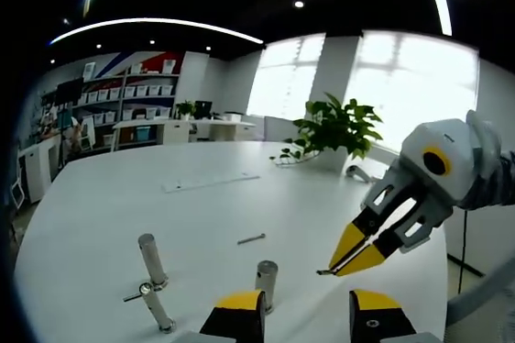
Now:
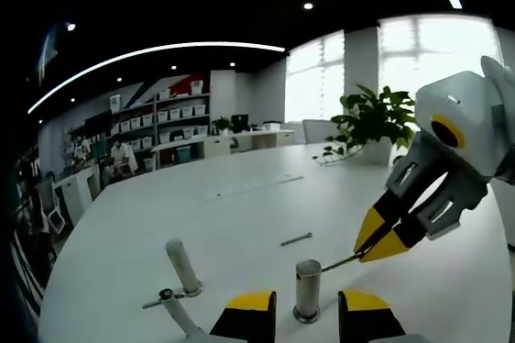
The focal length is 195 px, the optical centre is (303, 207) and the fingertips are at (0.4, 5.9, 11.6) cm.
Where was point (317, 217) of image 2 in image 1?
[271, 219]
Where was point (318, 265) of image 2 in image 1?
[275, 265]
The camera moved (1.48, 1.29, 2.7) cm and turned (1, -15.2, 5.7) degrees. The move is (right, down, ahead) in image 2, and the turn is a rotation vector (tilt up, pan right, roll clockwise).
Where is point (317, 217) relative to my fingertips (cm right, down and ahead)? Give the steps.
Match in image 1: (271, 219)
Lens distortion: small
With the camera's turn undone = (271, 219) rotated by (-1, 15.2, -5.7) degrees = (325, 223)
Parallax in x = 325 − 317 = 8 px, too small to triangulate
Depth by eye ≈ 34.9 cm
Right of the camera = (x − centre x) × depth / focal length = (317 − 303) × 34.9 / 195 = 2.5 cm
Down from the camera = (y − centre y) × depth / focal length = (217 − 207) × 34.9 / 195 = 1.8 cm
From the fingertips = (right, down, depth) − fingertips = (2.5, 1.8, 34.9) − (0.4, 5.9, 11.6) = (2.1, -4.1, 23.3) cm
Would the fingertips close on that exact spot? no
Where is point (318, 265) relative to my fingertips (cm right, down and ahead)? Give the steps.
Match in image 1: (275, 265)
Lens distortion: too large to triangulate
Depth by eye ≈ 14.4 cm
Right of the camera = (x − centre x) × depth / focal length = (318 − 303) × 14.4 / 195 = 1.1 cm
Down from the camera = (y − centre y) × depth / focal length = (265 − 207) × 14.4 / 195 = 4.3 cm
From the fingertips = (right, down, depth) − fingertips = (1.1, 4.3, 14.4) − (0.4, 5.9, 11.6) = (0.7, -1.6, 2.8) cm
Would the fingertips close on that exact spot? no
